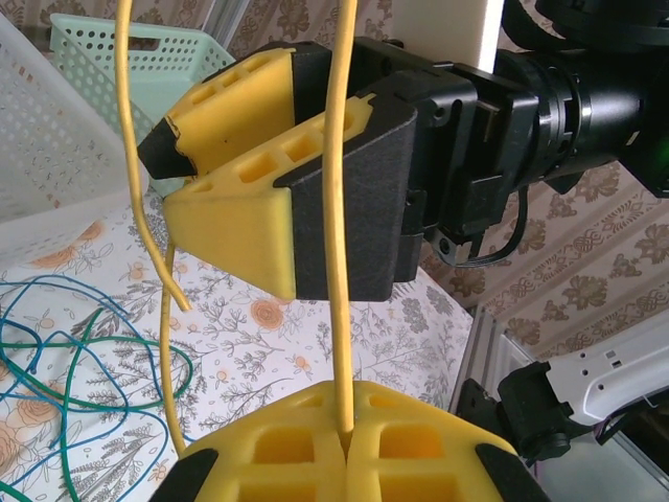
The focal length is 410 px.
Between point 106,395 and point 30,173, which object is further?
point 30,173

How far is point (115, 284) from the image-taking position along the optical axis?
0.375m

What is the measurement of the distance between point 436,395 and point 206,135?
49.0cm

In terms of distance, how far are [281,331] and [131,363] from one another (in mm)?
162

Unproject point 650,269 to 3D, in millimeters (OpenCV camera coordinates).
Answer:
(498, 28, 641)

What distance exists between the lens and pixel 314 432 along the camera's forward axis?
0.070 m

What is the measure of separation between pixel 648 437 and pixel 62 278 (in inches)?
47.98

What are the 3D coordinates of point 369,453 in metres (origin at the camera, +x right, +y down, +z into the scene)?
(0.005, 0.031, 0.062)

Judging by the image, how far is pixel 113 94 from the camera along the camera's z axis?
0.440 meters

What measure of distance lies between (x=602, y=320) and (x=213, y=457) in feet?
2.619

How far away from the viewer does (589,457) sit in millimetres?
663

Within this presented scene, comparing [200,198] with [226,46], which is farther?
[226,46]

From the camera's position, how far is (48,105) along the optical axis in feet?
1.142

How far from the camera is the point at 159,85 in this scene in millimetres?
614

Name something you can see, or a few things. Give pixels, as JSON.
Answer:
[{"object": "yellow cable", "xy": [340, 261]}]

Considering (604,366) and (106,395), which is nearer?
(106,395)

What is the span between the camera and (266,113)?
154 mm

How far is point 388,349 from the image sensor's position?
543 millimetres
